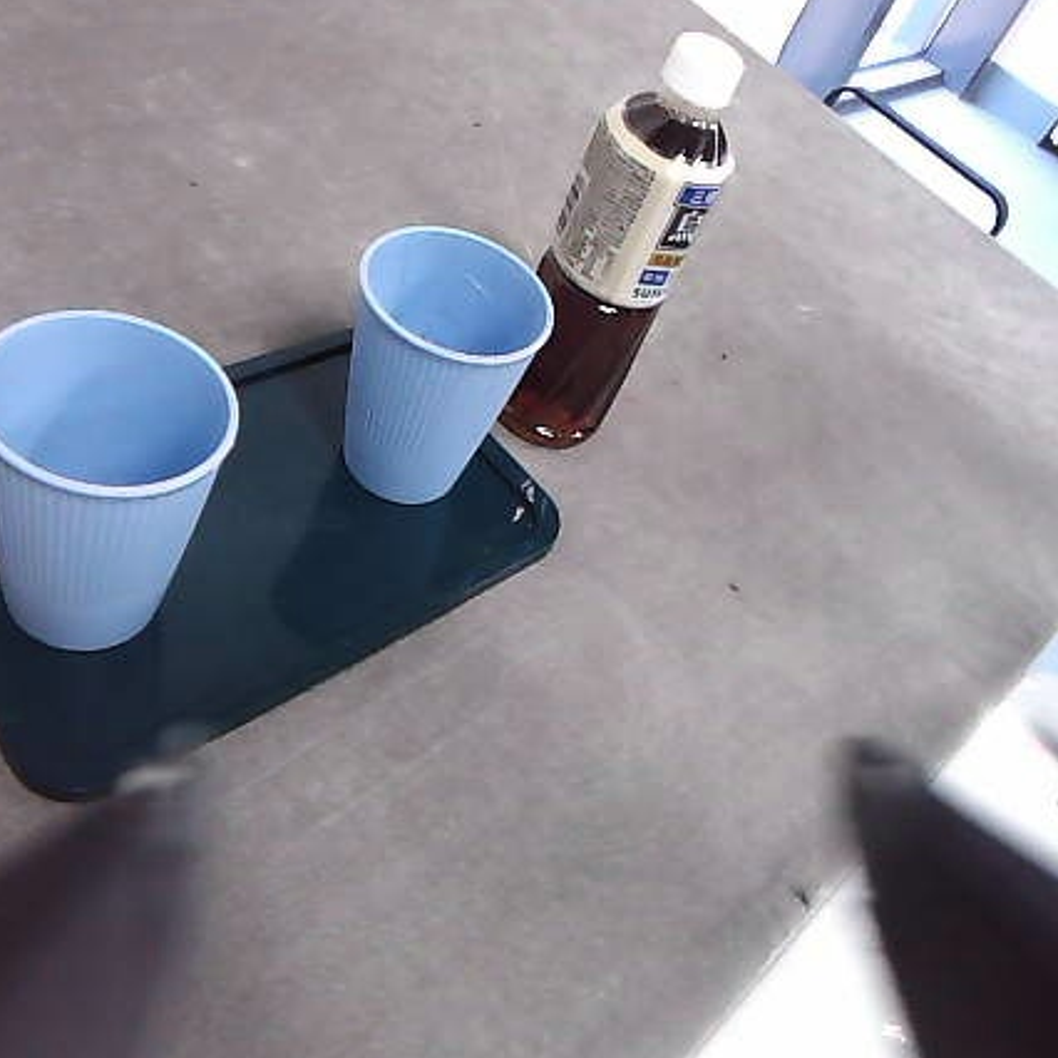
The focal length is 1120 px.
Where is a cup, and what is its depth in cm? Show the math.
Location: (103, 418)
Edge pixels: (84, 312), (142, 627)
Size in pixels = sqrt((142 - 84)^2 + (627 - 312)^2) = 320 px
Physical size: about 12.0 cm
Distance from the camera = focal length * physical size / size in pixels = 1120 * 12.0 / 320 = 42.0 cm
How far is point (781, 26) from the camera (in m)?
1.770
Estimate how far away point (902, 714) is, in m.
0.556
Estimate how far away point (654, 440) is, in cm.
63.0
